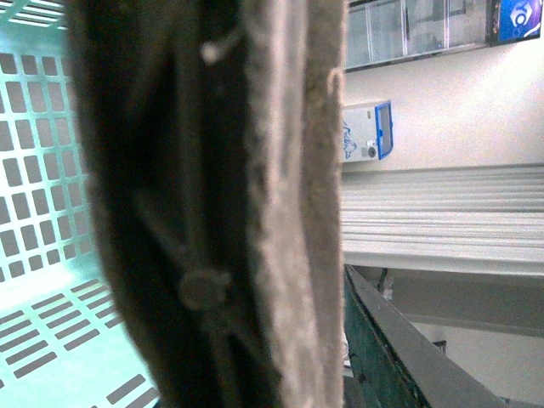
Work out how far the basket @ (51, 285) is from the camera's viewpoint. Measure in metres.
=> Approx. 0.288 metres.
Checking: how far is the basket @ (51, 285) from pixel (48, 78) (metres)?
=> Approx. 0.176 metres.
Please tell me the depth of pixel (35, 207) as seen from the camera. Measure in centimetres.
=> Approx. 27.2 centimetres.
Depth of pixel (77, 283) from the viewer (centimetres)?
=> Approx. 29.5 centimetres.
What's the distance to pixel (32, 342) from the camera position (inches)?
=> Approx. 9.6 inches.
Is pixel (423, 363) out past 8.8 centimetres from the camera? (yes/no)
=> No.
